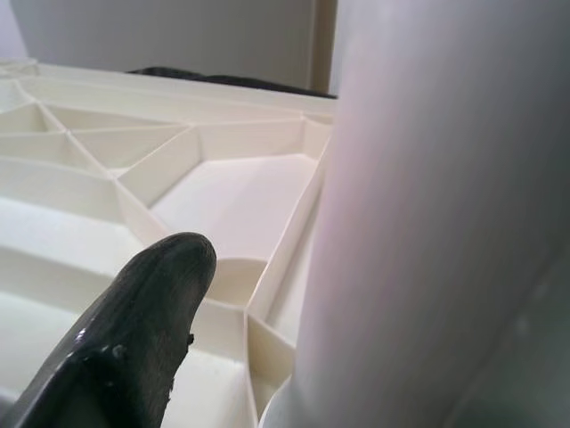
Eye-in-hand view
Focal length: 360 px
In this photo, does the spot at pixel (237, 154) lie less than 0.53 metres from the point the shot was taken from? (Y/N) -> Y
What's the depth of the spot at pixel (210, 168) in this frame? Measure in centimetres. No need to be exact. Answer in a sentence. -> The z-distance from the camera to the spot at pixel (210, 168) is 28 centimetres.
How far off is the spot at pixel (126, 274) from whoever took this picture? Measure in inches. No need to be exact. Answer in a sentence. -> The z-distance from the camera to the spot at pixel (126, 274) is 3 inches.
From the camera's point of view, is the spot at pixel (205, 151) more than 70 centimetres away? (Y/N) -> N
